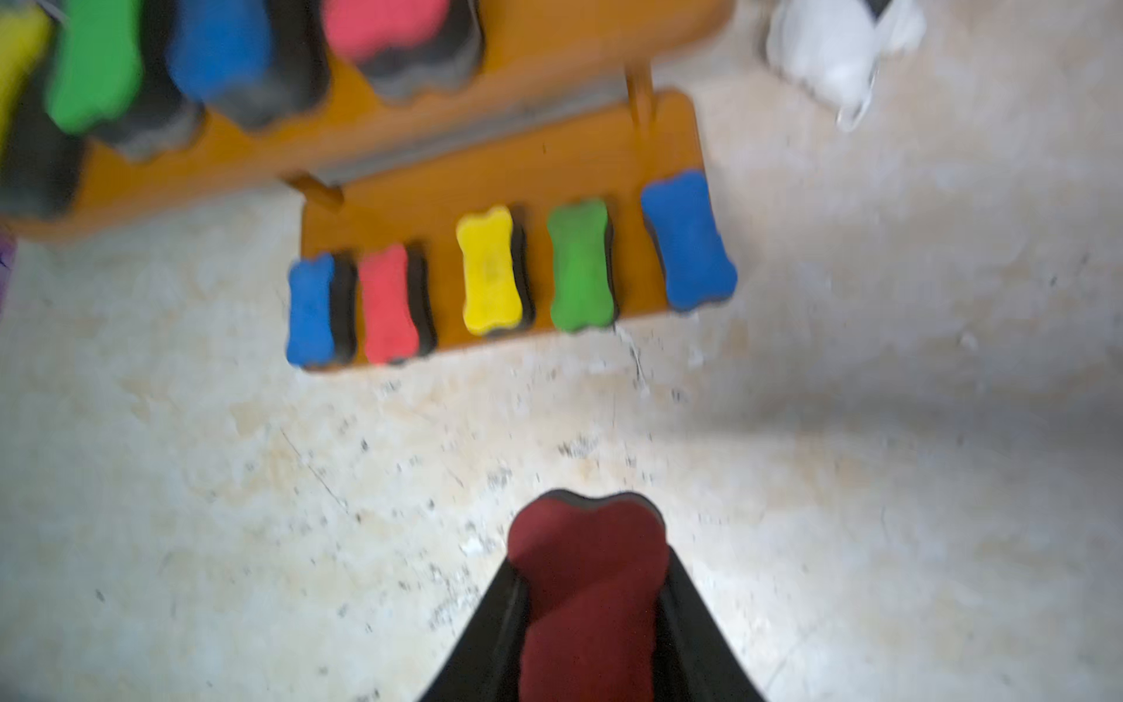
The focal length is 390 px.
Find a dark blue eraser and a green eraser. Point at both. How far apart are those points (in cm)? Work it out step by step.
Dark blue eraser: pixel (699, 271), depth ≈ 20.8 cm
Green eraser: pixel (579, 225), depth ≈ 23.0 cm
Offset across the image ≈ 7.0 cm
Depth offset = 23.0 - 20.8 = 2.2 cm
Total distance = sqrt(offset across the image^2 + depth offset^2) = sqrt(7.0^2 + 2.2^2) = 7.3 cm
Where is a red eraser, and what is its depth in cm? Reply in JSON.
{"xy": [364, 25], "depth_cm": 10.6}
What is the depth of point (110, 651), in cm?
29.2
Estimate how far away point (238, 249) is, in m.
0.32
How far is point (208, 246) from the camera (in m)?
0.33
